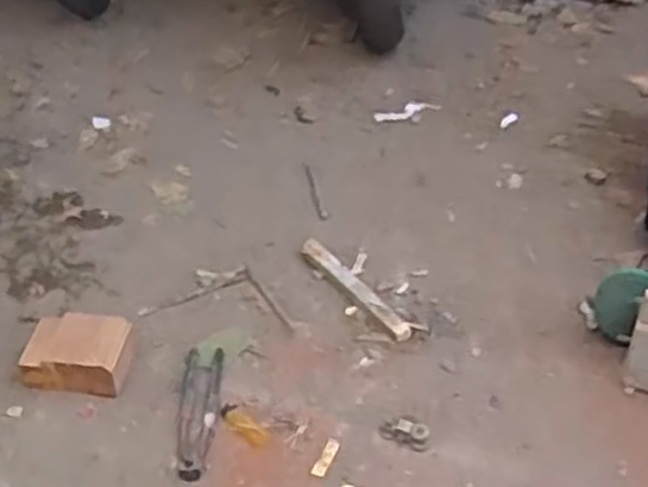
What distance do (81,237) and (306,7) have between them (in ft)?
2.617

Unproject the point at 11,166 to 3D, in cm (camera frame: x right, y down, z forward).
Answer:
(-53.6, -13.2, 151.0)

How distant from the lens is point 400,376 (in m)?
1.153

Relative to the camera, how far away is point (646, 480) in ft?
3.356

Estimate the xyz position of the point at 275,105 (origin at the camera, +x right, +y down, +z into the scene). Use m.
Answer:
(-0.090, -0.241, 1.618)

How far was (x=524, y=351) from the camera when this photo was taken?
116.9 centimetres

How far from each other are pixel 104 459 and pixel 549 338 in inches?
22.74

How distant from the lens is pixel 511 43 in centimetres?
177.4

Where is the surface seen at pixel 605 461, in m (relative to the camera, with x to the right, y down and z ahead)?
(0.311, 0.245, 1.040)

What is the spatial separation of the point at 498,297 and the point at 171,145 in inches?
24.67

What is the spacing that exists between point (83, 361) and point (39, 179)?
498 mm

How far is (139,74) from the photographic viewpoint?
1.711 metres

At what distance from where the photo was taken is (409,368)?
1.163 meters

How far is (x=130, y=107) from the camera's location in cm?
163.5

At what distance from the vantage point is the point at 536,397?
111.4cm

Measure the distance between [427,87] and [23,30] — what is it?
36.81 inches

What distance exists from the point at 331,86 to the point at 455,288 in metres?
0.556

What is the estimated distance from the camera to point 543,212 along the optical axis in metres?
1.385
